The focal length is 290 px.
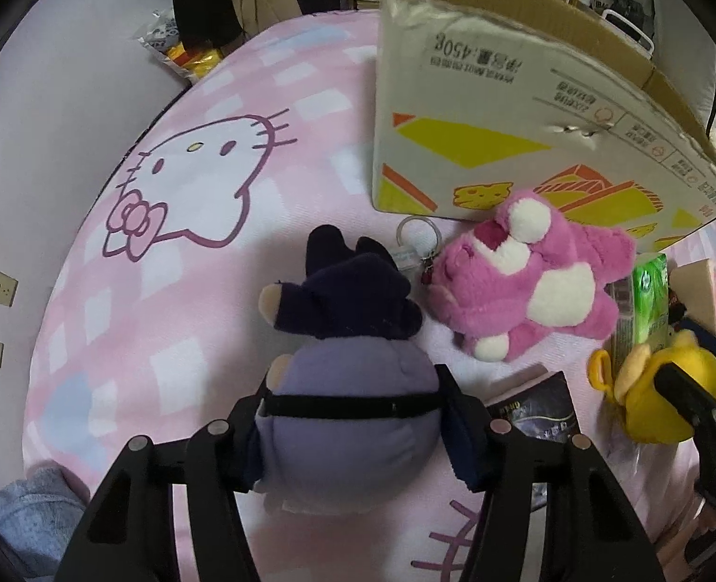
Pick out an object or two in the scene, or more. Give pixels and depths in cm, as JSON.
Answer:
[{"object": "purple plush", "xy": [349, 389], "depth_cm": 7.6}]

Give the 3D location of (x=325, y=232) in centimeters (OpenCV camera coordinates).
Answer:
(-1.3, -2.3, 11.1)

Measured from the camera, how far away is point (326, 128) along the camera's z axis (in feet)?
0.554

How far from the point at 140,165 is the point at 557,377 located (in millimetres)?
336

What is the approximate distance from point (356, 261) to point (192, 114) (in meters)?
0.245

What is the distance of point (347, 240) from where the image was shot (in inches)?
5.76

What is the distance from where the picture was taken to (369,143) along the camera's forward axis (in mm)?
162

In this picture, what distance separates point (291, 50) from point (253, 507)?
15.12 inches

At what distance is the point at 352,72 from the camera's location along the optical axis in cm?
19.3

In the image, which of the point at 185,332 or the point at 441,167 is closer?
the point at 441,167

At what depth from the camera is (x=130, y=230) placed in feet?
0.535

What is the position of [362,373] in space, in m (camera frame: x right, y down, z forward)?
(0.001, 0.023, 0.079)

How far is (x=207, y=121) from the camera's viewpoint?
193 mm

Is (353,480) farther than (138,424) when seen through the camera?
No

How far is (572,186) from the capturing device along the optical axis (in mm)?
100

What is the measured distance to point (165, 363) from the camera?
0.129 m

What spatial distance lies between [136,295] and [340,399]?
153mm

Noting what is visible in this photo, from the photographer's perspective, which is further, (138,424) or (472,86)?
(138,424)
